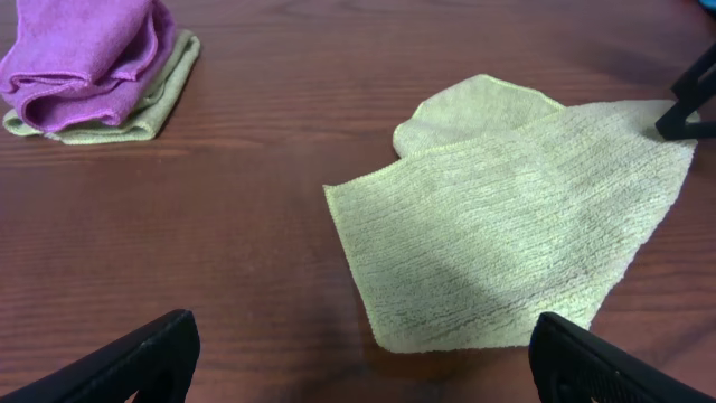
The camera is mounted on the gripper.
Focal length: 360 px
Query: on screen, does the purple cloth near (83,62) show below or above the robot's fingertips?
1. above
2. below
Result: 1
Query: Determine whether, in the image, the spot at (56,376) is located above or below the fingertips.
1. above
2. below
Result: 2
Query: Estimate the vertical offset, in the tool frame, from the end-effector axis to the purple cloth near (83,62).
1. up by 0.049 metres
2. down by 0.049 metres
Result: 1
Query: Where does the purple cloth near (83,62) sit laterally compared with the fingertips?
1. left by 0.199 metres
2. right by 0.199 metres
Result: 1
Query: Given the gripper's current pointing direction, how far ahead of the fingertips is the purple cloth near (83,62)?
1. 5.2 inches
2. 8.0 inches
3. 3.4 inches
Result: 2
